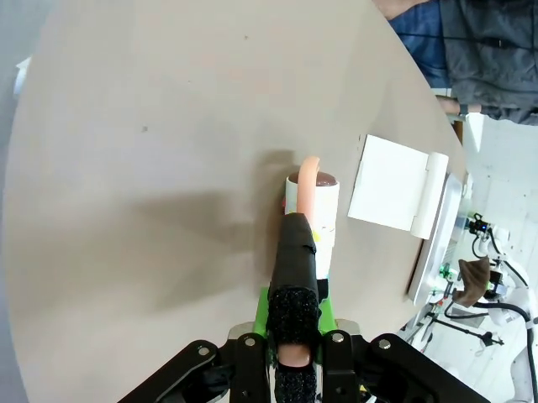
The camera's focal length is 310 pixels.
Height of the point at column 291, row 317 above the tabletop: 11.3 centimetres
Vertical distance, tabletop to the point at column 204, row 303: 0.0 centimetres
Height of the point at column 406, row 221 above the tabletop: 6.2 centimetres
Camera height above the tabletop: 17.1 centimetres
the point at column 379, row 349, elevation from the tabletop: 14.8 centimetres
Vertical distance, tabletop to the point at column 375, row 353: 14.8 centimetres
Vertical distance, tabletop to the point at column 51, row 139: 0.0 centimetres
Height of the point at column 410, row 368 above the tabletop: 16.1 centimetres
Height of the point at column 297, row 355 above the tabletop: 12.2 centimetres
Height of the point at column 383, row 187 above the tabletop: 3.1 centimetres
